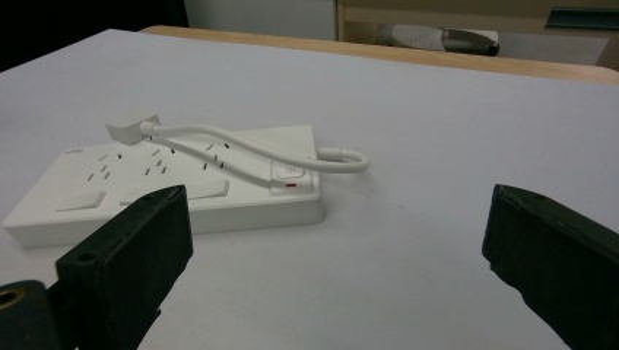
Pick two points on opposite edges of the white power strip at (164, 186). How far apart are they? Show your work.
Actual size ≈ 20.9 cm
Edges: (23, 199), (317, 173)
Size in pixels = √((317 - 23)² + (199 - 173)²) = 295 px
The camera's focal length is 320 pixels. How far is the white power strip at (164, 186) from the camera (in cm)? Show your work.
Depth = focal length × actual size / size in pixels = 320 × 20.9 / 295 = 22.7 cm
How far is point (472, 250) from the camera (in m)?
0.192
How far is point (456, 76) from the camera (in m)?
0.355
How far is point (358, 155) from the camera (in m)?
0.242
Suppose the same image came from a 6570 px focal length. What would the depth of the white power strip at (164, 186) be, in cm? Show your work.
Depth = focal length × actual size / size in pixels = 6570 × 20.9 / 295 = 465.5 cm
